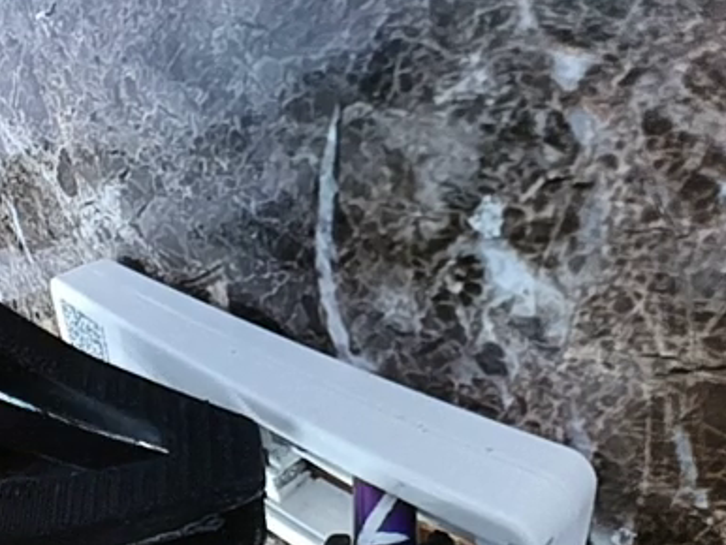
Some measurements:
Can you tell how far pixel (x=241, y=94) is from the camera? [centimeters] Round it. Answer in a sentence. The depth of pixel (x=241, y=94) is 12 cm.
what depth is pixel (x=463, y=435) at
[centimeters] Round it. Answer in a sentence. From where the picture was taken, pixel (x=463, y=435) is about 10 cm away.
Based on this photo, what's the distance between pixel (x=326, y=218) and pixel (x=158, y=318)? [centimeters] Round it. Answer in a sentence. The distance from pixel (x=326, y=218) to pixel (x=158, y=318) is 5 cm.
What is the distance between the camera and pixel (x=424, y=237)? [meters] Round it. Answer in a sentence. Pixel (x=424, y=237) has a depth from the camera of 0.10 m.
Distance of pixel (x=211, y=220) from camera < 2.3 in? No
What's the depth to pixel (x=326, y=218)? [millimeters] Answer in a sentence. The distance between the lens and pixel (x=326, y=218) is 112 mm.
